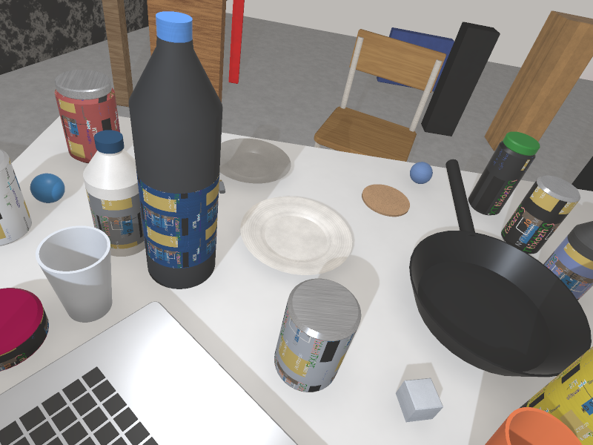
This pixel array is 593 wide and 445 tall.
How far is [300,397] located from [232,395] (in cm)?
7.4

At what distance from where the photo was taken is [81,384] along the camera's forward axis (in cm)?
39.5

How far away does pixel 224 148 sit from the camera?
750mm

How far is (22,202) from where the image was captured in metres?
0.518

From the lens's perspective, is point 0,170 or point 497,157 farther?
point 497,157

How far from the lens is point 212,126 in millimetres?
386

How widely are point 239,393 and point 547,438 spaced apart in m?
0.287

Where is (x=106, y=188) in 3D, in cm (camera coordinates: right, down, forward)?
(-21.8, -3.9, 46.3)

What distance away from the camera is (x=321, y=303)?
1.295 feet

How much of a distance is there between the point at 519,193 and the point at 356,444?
646mm

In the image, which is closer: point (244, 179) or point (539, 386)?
point (539, 386)

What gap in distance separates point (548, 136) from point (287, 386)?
3.848m

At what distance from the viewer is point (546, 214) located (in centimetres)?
62.6

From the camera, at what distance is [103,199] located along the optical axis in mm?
472

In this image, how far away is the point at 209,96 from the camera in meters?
0.378

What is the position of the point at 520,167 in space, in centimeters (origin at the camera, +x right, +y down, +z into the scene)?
(37.5, -9.2, 67.4)

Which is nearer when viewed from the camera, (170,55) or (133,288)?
(170,55)
